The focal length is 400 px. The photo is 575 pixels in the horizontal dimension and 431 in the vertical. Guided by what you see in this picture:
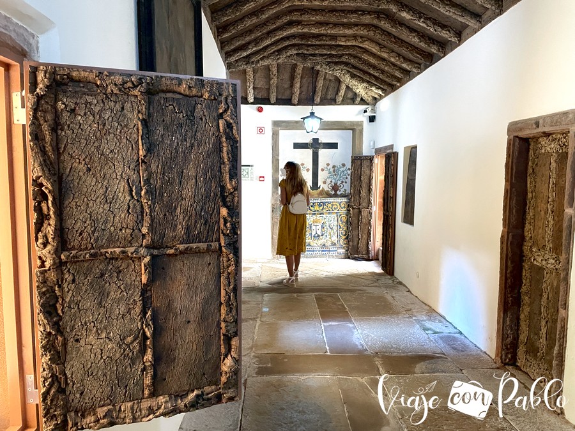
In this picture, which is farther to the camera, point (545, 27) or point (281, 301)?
point (281, 301)

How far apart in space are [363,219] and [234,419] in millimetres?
5458

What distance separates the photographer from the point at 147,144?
1314mm

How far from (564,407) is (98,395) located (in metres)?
2.77

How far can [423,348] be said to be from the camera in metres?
3.61

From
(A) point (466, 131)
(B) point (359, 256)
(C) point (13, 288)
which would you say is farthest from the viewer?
(B) point (359, 256)

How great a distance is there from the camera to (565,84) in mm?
2590

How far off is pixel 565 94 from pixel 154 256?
2.74 m

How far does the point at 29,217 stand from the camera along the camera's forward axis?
4.42 feet

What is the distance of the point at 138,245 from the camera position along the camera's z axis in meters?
1.34

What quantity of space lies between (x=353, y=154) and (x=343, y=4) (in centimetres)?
378

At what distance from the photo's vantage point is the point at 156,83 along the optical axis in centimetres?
133

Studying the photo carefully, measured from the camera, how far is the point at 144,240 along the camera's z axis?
1344 mm

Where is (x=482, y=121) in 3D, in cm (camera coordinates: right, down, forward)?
(177, -85, 362)

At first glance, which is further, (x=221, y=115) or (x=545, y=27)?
(x=545, y=27)

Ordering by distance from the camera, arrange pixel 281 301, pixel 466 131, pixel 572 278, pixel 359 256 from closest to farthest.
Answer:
pixel 572 278 → pixel 466 131 → pixel 281 301 → pixel 359 256

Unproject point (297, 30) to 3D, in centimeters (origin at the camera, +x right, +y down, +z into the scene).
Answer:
(12, -231, 498)

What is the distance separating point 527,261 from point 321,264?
172 inches

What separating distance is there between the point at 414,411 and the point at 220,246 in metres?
2.05

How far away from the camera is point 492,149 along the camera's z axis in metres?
3.47

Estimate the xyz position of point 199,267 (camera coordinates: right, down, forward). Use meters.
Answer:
(-0.32, 0.19, 1.43)

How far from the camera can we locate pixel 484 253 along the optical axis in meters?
3.59

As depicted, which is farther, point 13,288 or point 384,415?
point 384,415
